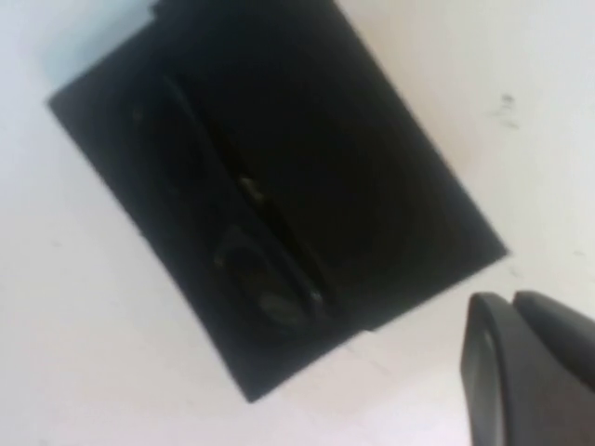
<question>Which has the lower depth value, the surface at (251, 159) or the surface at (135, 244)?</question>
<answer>surface at (251, 159)</answer>
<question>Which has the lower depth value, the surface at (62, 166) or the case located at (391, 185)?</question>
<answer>case located at (391, 185)</answer>
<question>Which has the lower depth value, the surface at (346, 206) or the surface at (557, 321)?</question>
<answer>surface at (557, 321)</answer>
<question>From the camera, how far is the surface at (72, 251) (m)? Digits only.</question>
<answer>0.308</answer>
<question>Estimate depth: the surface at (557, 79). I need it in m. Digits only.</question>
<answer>0.275</answer>
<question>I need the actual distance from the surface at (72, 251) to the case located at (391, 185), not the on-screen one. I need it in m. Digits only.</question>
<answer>0.178</answer>
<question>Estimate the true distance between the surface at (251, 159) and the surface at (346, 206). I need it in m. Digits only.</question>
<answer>0.048</answer>
